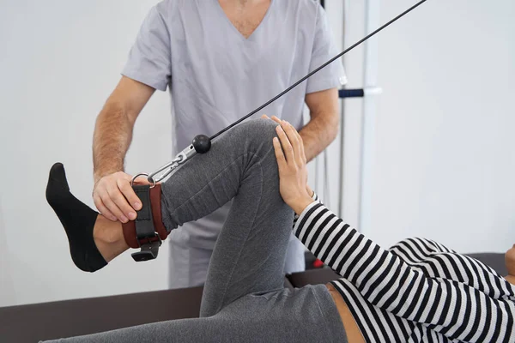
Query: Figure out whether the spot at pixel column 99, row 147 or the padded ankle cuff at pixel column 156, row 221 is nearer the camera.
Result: The padded ankle cuff at pixel column 156, row 221.
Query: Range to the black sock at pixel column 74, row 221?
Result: 1.19 m.
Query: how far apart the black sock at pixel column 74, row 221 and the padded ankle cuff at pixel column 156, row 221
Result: 0.18 m.
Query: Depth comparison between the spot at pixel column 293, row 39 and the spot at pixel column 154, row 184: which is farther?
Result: The spot at pixel column 293, row 39.
